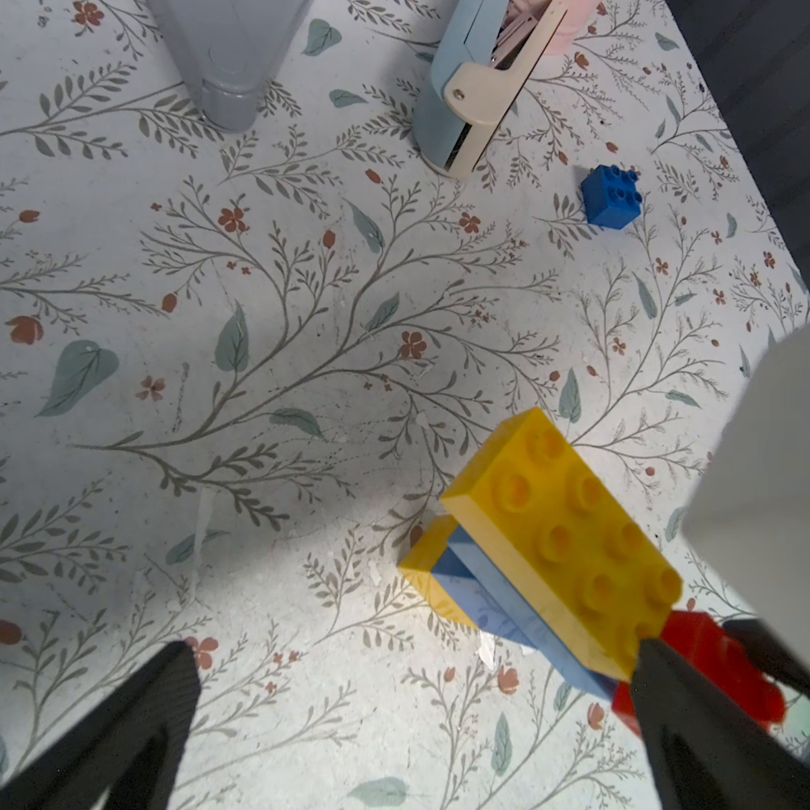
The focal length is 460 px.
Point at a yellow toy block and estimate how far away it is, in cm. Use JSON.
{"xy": [527, 499], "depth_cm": 11.7}
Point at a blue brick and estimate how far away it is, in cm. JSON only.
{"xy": [612, 200], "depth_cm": 31.2}
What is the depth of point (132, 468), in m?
0.184
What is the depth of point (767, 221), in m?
0.423
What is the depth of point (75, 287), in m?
0.190
